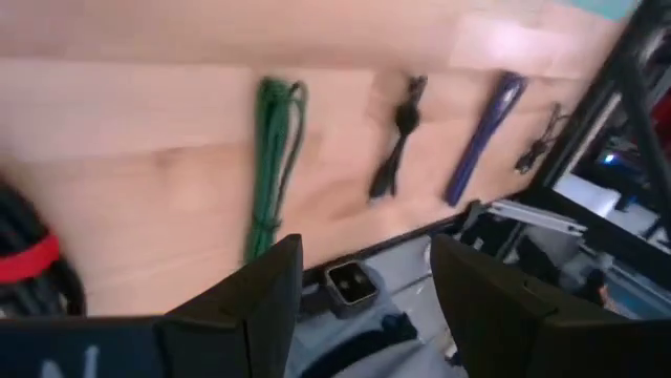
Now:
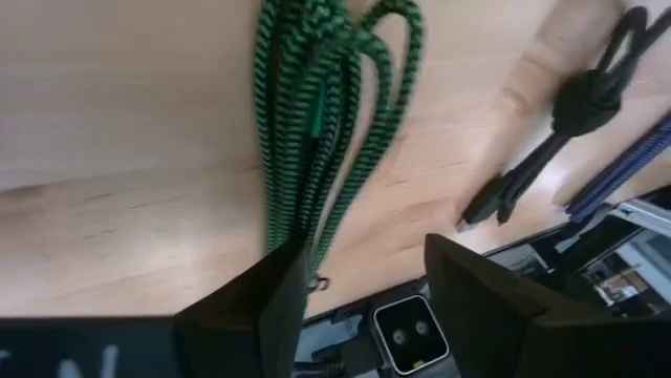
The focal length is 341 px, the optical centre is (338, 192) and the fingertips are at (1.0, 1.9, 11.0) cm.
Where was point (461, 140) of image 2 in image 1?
[352, 139]
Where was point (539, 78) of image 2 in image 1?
[382, 107]
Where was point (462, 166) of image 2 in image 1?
[357, 155]
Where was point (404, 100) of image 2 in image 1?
[303, 123]
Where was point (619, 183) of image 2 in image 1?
[466, 176]
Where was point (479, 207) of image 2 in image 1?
[375, 184]
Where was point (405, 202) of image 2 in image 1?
[328, 178]
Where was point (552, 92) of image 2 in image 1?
[392, 115]
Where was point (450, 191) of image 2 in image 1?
[355, 172]
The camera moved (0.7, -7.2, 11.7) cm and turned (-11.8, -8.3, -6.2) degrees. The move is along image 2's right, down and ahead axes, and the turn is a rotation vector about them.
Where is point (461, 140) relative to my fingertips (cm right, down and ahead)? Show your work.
Match in image 1: (352, 139)
Lens distortion: small
Without the rotation = (352, 139) rotated by (11.8, 8.3, 6.2) degrees = (415, 67)
Parallax in y = 67 - 140 = -73 px
Pixels from centre = 67 - 192 = -125 px
Depth = (focal length × move down - pixels from centre × move ahead) / parallax = (341 × (-7.2) - (-125) × 11.7) / (-73) = (-2455.2 - (-1462.5)) / (-73) = -992.7 / (-73) = 13.6 cm
Right of the camera = (x - centre x) × depth / focal length = (461 - 338) × 13.6 / 341 = 4.9 cm
Down from the camera = (y - centre y) × depth / focal length = (140 - 192) × 13.6 / 341 = -2.1 cm
From the fingertips = (right, down, depth) - fingertips = (4.9, -2.1, 13.6) - (1.0, 1.9, 11.0) = (3.9, -4.0, 2.6) cm
Would closing now pinch that exact spot? no
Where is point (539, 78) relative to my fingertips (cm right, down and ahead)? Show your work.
Match in image 1: (382, 107)
Lens distortion: small
Without the rotation = (382, 107) rotated by (11.8, 8.3, 6.2) degrees = (453, 32)
Parallax in x = 453 - 539 = -86 px
Pixels from centre = 453 - 338 = 115 px
Depth = (focal length × move right - pixels from centre × move ahead) / parallax = (341 × 0.7 - 115 × 11.7) / (-86) = (238.7 - 1345.5) / (-86) = -1106.8 / (-86) = 12.9 cm
Right of the camera = (x - centre x) × depth / focal length = (539 - 338) × 12.9 / 341 = 7.6 cm
Down from the camera = (y - centre y) × depth / focal length = (78 - 192) × 12.9 / 341 = -4.3 cm
From the fingertips = (right, down, depth) - fingertips = (7.6, -4.3, 12.9) - (1.0, 1.9, 11.0) = (6.6, -6.2, 1.9) cm
Would closing now pinch that exact spot? no
